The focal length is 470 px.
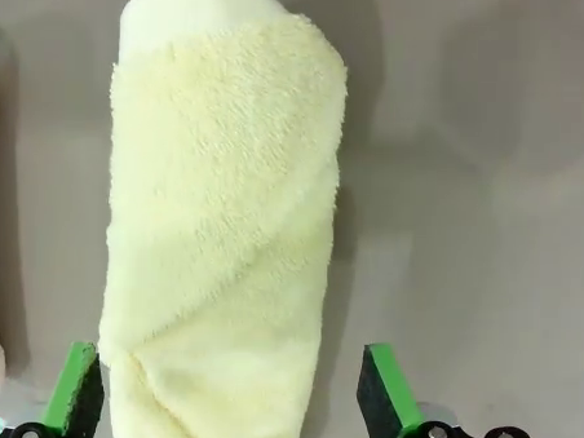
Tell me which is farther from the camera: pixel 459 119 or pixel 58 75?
pixel 58 75

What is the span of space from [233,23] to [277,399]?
0.129 meters

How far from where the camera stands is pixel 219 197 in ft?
0.425

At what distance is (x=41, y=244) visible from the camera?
242 millimetres

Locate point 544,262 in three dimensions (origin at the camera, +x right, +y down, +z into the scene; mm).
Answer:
(105, 18, 176)

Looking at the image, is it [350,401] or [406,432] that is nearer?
[406,432]

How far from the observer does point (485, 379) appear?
0.196 metres

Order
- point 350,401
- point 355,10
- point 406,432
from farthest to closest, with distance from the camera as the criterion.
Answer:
point 350,401
point 355,10
point 406,432

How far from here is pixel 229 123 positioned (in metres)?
0.123

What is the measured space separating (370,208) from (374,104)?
1.66 inches

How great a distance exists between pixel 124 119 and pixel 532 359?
7.58 inches

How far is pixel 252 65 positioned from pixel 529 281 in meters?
0.142

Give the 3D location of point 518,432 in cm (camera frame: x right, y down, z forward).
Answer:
(5.4, 4.9, 9.3)

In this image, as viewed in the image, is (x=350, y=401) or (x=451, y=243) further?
(x=350, y=401)

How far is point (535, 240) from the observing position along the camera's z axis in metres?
0.175

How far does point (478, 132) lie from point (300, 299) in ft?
0.305

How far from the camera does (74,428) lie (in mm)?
89

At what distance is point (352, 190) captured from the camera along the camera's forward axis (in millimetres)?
189

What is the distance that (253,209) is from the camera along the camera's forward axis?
0.431 feet

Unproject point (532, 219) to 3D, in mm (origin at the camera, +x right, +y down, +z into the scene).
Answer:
(97, 0, 173)

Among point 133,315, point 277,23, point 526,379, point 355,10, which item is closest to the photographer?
point 277,23

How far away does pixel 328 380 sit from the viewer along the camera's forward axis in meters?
0.217
